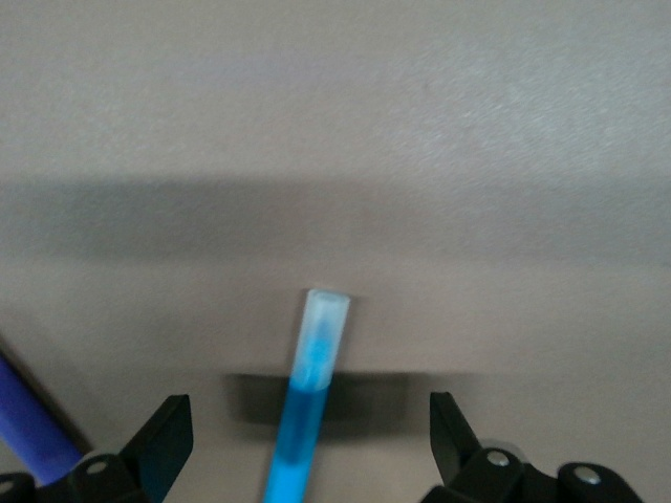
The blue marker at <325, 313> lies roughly 4.1 cm from the fingertips.
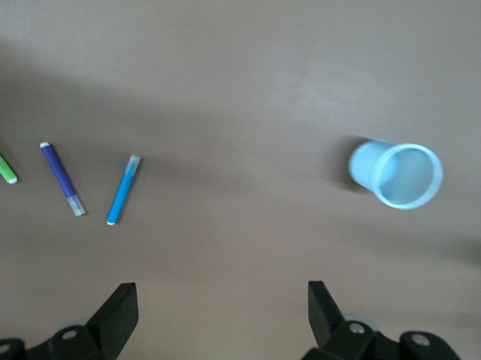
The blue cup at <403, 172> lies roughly 40.6 cm from the fingertips.
